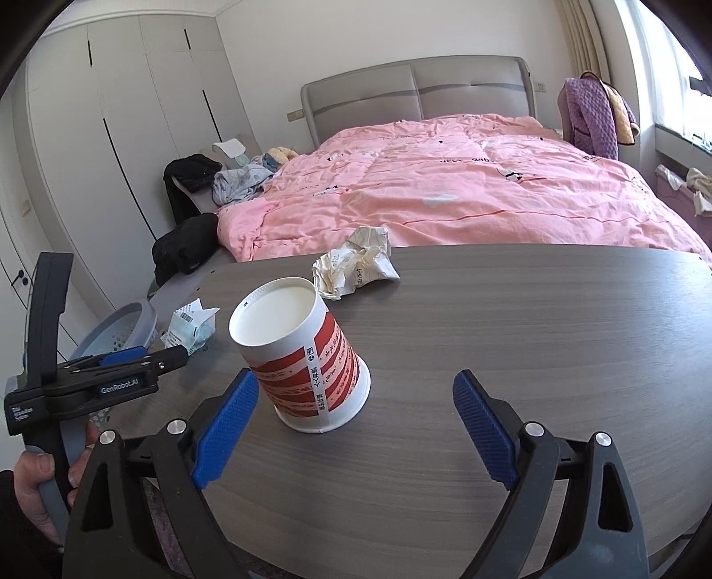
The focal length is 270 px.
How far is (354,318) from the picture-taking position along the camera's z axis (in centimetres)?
23.4

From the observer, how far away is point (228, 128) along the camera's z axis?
1913mm

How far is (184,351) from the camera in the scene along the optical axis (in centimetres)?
19.5

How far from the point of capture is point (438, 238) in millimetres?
467

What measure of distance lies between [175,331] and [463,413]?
0.26 m

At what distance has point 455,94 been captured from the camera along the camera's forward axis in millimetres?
1510

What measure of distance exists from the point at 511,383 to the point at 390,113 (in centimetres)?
216.1

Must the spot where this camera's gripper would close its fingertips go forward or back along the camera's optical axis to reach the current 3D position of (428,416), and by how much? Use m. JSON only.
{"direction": "forward", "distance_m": 0.023}

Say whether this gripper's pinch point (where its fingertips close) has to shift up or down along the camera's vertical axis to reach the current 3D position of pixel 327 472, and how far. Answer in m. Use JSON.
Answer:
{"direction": "down", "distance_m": 0.067}

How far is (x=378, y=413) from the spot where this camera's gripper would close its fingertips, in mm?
51

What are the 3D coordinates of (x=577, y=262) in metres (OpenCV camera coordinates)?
(0.226, -0.037, 0.210)

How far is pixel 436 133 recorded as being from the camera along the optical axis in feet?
4.65

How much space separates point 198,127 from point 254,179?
2.969 ft

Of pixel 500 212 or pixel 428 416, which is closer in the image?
pixel 428 416

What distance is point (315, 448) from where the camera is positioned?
15.2 cm

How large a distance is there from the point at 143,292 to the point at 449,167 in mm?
1710

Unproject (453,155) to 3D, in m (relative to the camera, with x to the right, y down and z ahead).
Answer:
(0.372, -0.547, 0.902)

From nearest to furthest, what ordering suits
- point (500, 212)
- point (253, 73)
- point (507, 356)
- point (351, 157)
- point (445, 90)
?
point (507, 356)
point (500, 212)
point (351, 157)
point (445, 90)
point (253, 73)

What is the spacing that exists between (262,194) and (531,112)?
2015mm

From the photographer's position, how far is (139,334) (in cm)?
26.9

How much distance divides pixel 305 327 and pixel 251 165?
1.77 metres

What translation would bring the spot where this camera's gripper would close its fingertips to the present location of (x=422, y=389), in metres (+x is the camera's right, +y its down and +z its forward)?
(0.042, 0.023, 0.038)

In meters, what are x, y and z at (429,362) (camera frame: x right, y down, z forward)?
(0.051, 0.045, 0.182)

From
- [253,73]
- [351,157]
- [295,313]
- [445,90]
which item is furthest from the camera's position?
[253,73]

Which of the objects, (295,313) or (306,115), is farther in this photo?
(306,115)

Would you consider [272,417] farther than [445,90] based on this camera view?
No

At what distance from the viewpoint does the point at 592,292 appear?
0.586 ft
